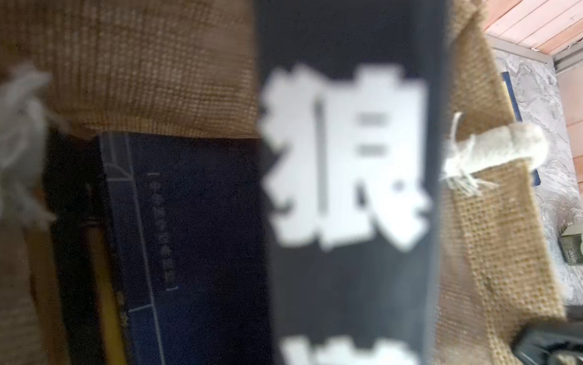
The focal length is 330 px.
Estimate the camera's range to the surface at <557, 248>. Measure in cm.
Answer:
50.1 cm.
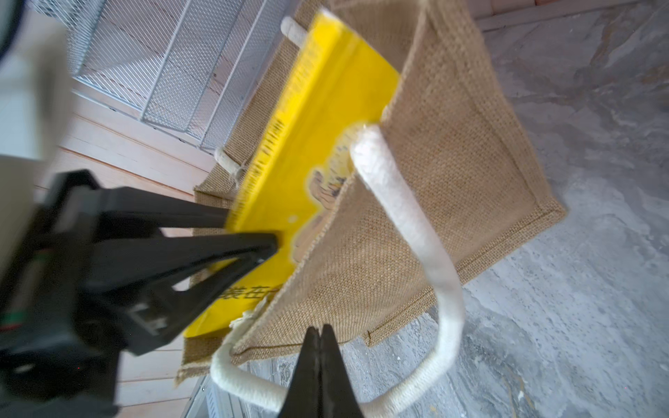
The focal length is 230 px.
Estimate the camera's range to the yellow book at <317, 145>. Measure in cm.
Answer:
10.6 cm.
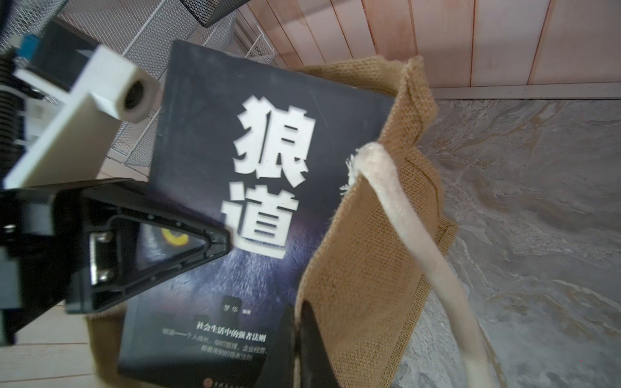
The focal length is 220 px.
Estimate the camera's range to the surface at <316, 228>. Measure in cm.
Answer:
12.8 cm.
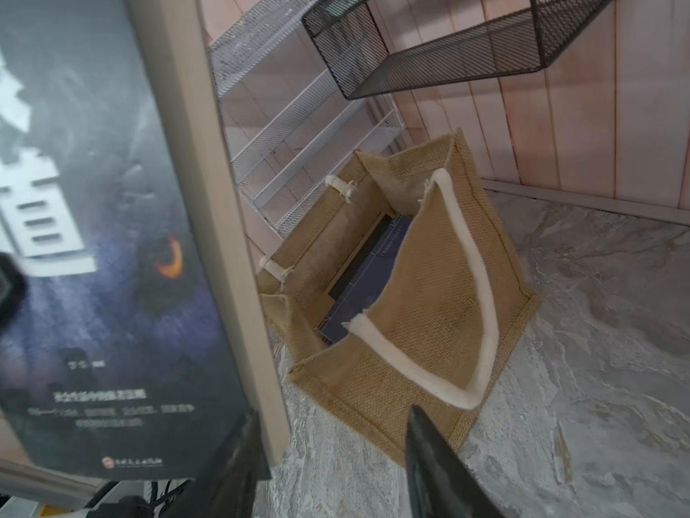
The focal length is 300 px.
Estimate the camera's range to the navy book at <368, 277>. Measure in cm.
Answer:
36.7 cm.
